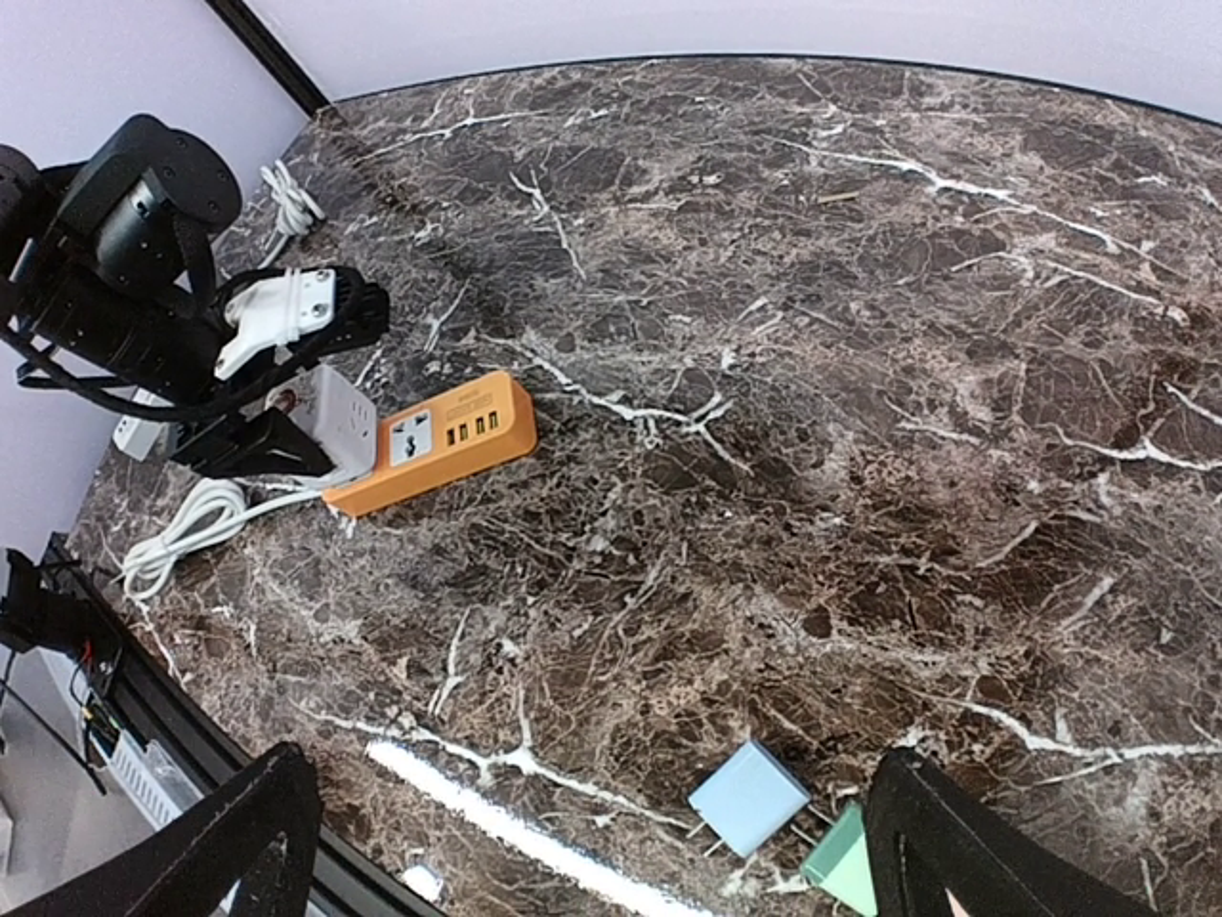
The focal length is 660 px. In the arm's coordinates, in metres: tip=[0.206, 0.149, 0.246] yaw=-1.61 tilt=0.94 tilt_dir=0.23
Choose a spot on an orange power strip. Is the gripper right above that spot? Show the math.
Orange power strip: pixel (478, 425)
Spot straight below the gripper: (759, 757)
Gap right in the image: about -0.155 m
Gap up in the image: about 0.202 m
Image right, in the arm's axes = (cos(yaw), sin(yaw)) = (cos(-1.61), sin(-1.61)) = (-0.039, -0.999)
Image up, in the arm's axes = (-sin(yaw), cos(yaw)) = (0.999, -0.039)
Move = gap right * image right + gap up * image up = -0.155 * (-0.039, -0.999) + 0.202 * (0.999, -0.039) = (0.208, 0.147) m
Goal = tip + move = (0.206, 0.149) + (0.208, 0.147) = (0.414, 0.296) m
Length of the move = sqrt(0.208^2 + 0.147^2) = 0.255 m
Lined up (within 0.02 m)? 0.255 >= 0.02, so no
